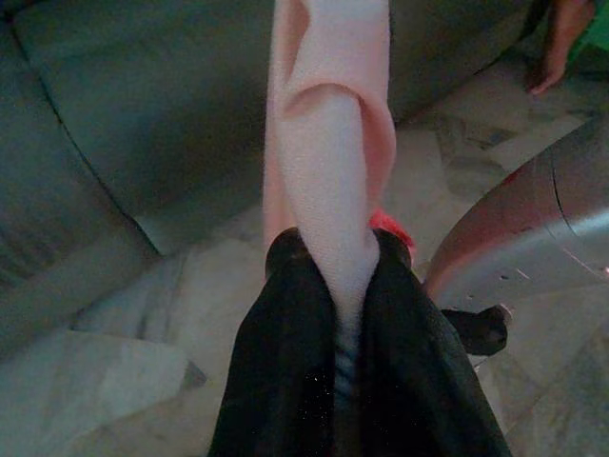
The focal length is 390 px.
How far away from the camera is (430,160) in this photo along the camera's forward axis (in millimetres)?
963

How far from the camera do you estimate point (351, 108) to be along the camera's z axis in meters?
0.068

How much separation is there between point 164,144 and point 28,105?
167mm

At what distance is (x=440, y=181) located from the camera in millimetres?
929

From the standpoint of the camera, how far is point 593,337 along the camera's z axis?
75.4 cm

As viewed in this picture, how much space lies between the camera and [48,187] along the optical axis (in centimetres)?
47.5

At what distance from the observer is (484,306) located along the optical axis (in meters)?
0.354

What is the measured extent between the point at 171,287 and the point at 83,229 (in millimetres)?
332

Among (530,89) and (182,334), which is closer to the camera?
(182,334)

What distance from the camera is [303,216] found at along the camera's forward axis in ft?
0.230

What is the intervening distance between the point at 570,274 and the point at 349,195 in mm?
273

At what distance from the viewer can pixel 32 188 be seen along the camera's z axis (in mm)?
467

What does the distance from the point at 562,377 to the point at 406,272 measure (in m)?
0.845

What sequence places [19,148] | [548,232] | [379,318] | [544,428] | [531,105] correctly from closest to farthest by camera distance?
1. [379,318]
2. [548,232]
3. [19,148]
4. [544,428]
5. [531,105]

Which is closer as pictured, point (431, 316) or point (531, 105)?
point (431, 316)

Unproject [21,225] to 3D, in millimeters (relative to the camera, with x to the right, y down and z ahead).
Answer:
(-352, -2, 477)

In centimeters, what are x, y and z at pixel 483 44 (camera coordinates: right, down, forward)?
(45.9, -46.8, 98.4)

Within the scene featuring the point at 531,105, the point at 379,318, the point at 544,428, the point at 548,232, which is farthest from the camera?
the point at 531,105

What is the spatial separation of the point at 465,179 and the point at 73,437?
38.70 inches

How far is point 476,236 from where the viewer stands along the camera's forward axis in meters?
0.309

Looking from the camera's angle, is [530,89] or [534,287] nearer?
[534,287]

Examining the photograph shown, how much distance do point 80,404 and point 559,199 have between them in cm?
84.2

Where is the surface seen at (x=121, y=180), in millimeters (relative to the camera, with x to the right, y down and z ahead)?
(-250, -63, 525)
